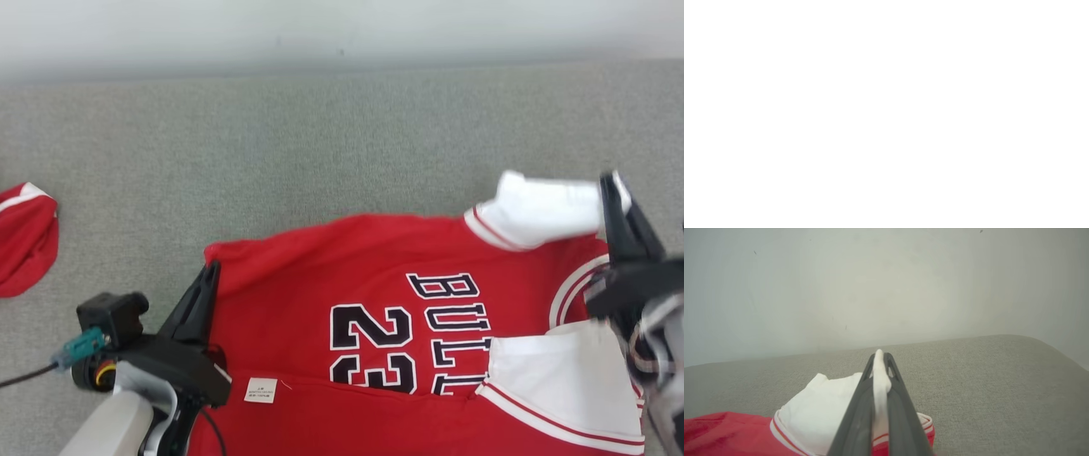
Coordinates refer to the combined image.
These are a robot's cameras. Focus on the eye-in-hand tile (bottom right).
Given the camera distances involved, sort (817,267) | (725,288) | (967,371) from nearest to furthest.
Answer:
(967,371), (817,267), (725,288)

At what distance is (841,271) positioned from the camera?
1.345 feet

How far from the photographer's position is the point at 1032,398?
19.2cm

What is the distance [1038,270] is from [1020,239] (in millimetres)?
94

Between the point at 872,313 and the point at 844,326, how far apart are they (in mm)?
98

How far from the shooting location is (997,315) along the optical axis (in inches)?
17.14

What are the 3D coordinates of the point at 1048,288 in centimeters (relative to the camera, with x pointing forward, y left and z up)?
(38.7, -42.6, 17.2)

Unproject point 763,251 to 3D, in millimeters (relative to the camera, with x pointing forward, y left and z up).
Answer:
(397, 330, 270)

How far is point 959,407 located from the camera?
0.637 feet

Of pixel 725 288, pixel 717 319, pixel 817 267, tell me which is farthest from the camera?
pixel 717 319

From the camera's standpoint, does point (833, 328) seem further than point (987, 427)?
Yes

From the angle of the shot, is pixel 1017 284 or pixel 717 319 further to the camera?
pixel 717 319

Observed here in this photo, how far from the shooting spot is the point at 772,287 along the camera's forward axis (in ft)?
1.451

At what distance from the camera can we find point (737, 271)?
42.5cm

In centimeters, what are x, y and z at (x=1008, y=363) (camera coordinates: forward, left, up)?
(25.4, -20.2, -1.7)

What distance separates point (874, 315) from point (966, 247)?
0.939 feet

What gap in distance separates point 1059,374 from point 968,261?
0.309m

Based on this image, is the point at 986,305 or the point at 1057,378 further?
the point at 986,305

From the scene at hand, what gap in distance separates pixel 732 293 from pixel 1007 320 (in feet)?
2.745

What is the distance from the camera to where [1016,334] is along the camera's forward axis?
45.7 cm

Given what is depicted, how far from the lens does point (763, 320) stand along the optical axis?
1.633ft

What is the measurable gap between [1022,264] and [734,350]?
37.74 inches

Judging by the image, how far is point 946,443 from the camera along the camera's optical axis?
0.159 metres
